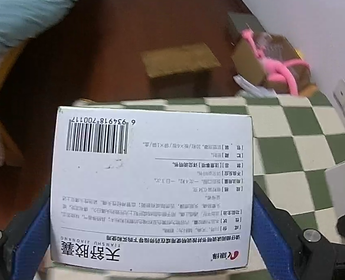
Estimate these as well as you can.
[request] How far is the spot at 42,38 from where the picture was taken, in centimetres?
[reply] Roughly 132.2 cm
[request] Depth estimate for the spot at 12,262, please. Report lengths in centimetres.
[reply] Roughly 6.1 cm
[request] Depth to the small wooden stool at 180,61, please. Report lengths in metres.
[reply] Roughly 0.899 m
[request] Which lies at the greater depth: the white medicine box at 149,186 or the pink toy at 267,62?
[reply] The pink toy
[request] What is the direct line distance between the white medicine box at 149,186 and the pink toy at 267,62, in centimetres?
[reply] Roughly 99.5 cm
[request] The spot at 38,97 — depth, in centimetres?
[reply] Roughly 103.2 cm
